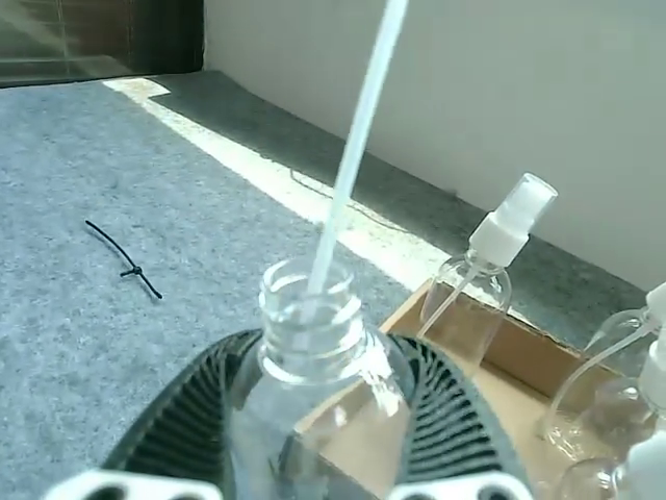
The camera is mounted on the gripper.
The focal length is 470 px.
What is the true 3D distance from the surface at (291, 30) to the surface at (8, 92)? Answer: 13.3 inches
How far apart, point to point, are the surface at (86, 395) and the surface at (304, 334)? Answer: 8.2 inches
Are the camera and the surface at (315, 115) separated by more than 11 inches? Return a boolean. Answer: True
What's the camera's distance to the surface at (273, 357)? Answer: 4.1 inches
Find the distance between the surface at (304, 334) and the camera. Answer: 3.9 inches
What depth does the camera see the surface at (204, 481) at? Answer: 3.2 inches
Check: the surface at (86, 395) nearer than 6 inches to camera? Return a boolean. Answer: False
